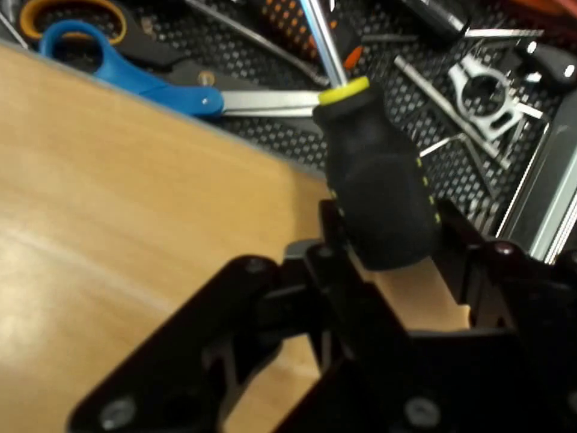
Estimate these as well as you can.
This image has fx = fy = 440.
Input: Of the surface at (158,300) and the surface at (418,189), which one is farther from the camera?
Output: surface at (158,300)
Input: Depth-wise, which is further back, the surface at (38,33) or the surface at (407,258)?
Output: surface at (38,33)
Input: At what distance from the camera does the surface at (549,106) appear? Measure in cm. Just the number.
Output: 30.9
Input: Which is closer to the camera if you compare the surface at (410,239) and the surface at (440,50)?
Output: surface at (410,239)
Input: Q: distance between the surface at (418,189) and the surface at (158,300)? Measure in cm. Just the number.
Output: 11.5
